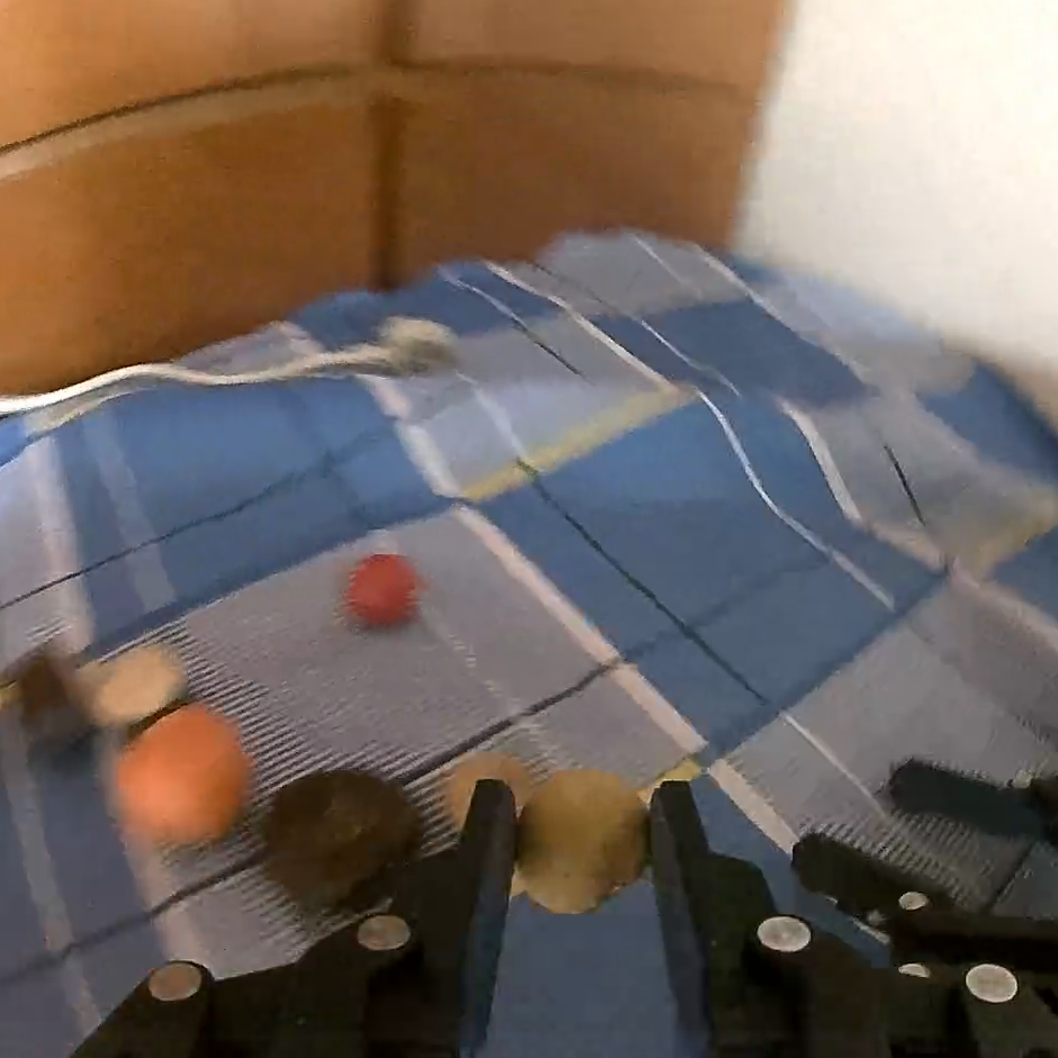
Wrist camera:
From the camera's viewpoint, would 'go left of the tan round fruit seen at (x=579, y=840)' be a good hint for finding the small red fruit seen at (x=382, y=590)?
yes
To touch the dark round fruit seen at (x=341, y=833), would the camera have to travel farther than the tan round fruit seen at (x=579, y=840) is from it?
yes
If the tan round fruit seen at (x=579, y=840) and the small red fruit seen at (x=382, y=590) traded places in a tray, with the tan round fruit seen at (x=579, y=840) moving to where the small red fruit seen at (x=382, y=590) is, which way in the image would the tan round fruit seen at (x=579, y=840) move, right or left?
left
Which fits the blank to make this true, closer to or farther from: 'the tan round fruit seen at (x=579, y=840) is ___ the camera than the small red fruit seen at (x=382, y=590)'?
closer to
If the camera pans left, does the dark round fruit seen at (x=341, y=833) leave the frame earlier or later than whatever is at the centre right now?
later
